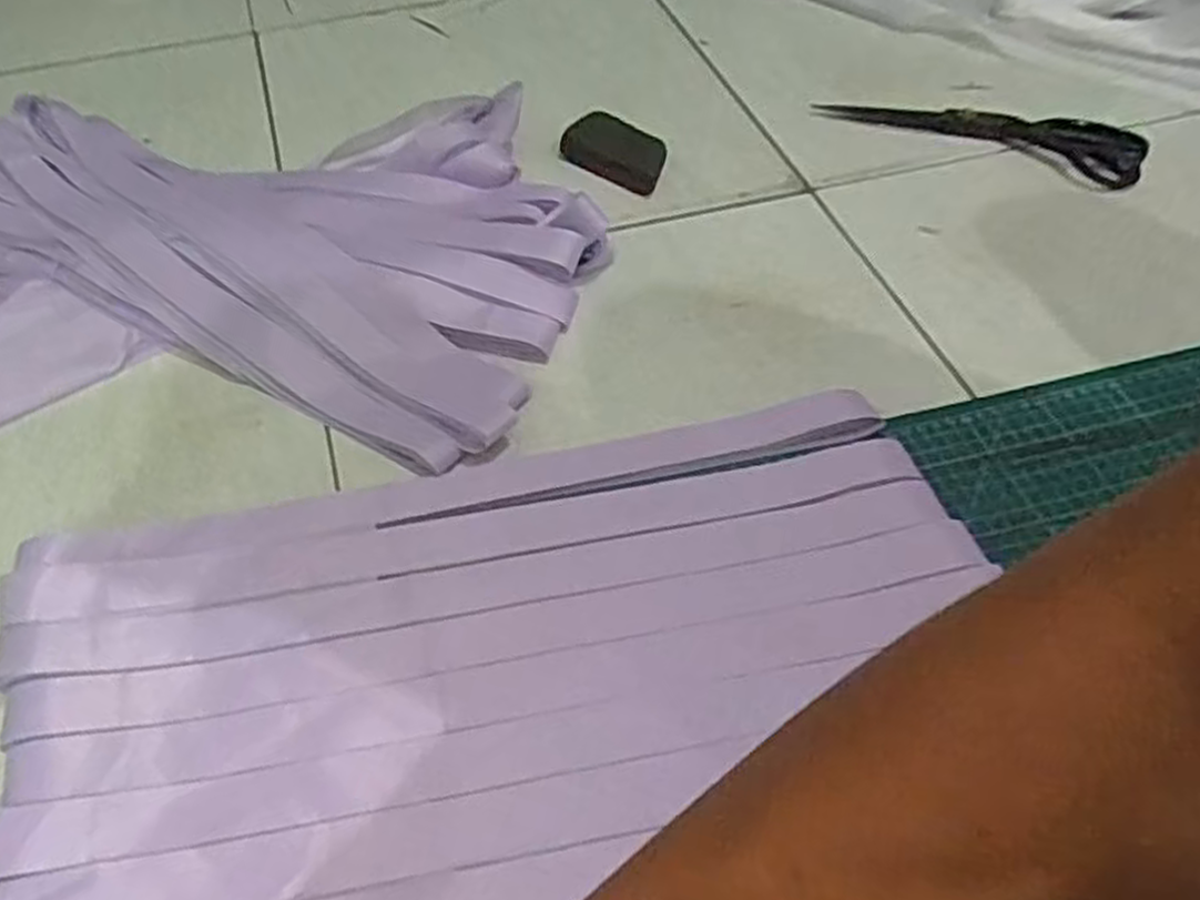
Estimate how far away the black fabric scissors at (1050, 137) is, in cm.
69.6
